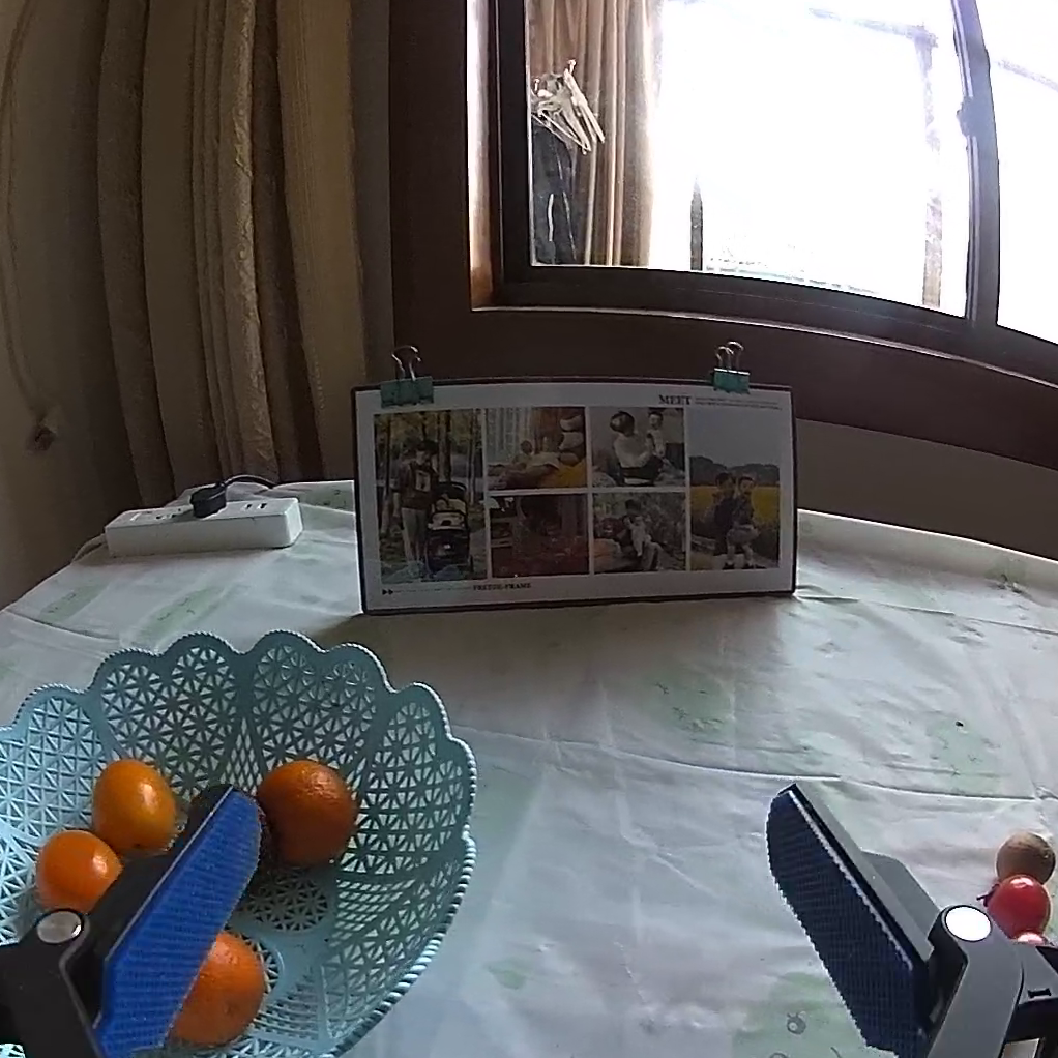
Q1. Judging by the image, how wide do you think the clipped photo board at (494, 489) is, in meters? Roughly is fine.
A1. I'd put it at 0.14 meters.

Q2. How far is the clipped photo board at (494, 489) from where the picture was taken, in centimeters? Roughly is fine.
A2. About 39 centimeters from the camera.

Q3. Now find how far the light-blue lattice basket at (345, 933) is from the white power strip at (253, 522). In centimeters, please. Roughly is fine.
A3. The distance is about 38 centimeters.

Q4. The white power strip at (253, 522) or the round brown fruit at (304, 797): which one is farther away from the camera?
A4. The farther one is the white power strip.

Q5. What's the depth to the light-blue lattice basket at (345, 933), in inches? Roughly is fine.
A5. 8 inches.

